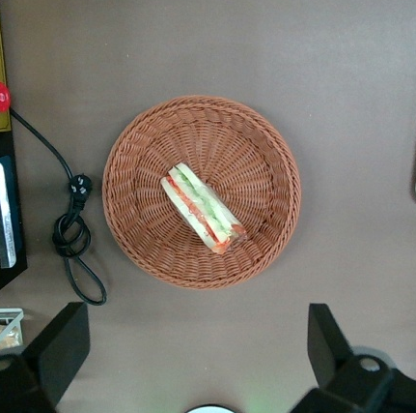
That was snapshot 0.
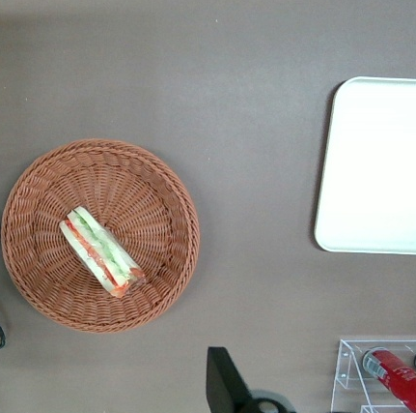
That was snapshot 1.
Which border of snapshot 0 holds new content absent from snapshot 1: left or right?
left
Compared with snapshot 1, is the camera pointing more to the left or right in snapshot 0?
left
